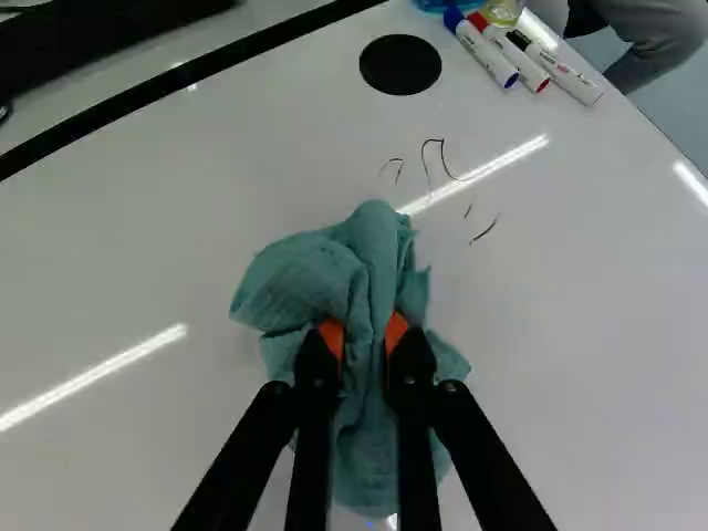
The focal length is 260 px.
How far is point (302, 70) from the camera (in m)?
0.29
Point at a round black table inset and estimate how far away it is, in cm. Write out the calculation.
Pixel: (402, 65)
Opposite edges: (358, 65), (441, 65)
Apparent span = 441 - 358 = 83 px
Actual span: about 9.2 cm
Distance from the camera = focal length * actual span / apparent span = 260 * 9.2 / 83 = 28.8 cm
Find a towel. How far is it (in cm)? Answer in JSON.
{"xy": [314, 271], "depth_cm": 12.4}
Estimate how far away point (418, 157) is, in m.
0.26
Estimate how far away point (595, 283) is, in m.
0.23
